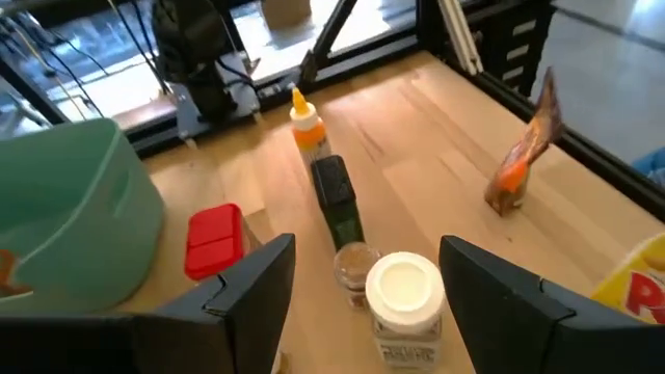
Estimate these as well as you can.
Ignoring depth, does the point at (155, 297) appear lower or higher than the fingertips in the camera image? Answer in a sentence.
In the camera image, the point at (155, 297) appears lower than the fingertips.

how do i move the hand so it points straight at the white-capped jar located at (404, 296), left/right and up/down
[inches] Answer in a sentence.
Aligning the claw with the white-capped jar located at (404, 296) in the gripper frame takes 1.1 in right and 2.5 in down.

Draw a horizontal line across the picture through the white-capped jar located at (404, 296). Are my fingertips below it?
No.

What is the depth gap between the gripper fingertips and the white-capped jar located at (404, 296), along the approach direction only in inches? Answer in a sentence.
The axial distance from the jaws to the white-capped jar located at (404, 296) is 2.3 in.

